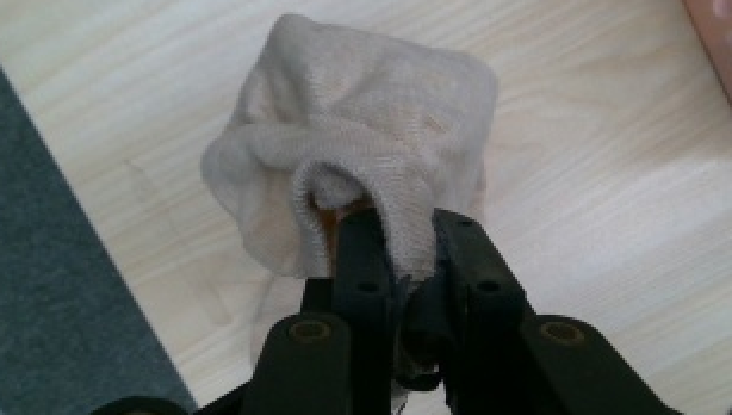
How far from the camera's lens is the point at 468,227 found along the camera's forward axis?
99 mm

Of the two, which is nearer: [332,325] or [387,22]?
[332,325]

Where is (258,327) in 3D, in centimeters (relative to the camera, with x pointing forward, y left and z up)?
(25.1, 5.3, -5.9)

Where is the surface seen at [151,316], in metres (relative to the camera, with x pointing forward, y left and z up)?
(0.250, 0.105, -0.053)

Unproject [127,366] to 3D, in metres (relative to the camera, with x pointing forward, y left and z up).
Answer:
(0.916, 0.431, -0.287)

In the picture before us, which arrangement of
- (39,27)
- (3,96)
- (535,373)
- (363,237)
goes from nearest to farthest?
1. (535,373)
2. (363,237)
3. (39,27)
4. (3,96)

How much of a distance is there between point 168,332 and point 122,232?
0.05m

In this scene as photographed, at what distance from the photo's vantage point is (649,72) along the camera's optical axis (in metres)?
0.24

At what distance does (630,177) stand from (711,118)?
46mm

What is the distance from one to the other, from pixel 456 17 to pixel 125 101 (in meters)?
0.16

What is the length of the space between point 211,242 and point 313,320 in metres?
0.19

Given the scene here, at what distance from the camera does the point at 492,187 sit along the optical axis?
24.7 cm

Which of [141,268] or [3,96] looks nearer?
[141,268]

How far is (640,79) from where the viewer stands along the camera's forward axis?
0.799ft

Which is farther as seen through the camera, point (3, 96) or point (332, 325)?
point (3, 96)

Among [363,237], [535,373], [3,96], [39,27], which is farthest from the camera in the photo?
[3,96]

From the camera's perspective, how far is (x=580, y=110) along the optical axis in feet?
0.80

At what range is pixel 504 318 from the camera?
7.7 cm

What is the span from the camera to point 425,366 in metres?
0.09

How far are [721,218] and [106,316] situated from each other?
930mm

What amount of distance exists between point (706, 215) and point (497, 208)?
4.02 inches

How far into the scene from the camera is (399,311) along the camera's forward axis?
87mm

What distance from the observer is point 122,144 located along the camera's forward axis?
0.24 metres
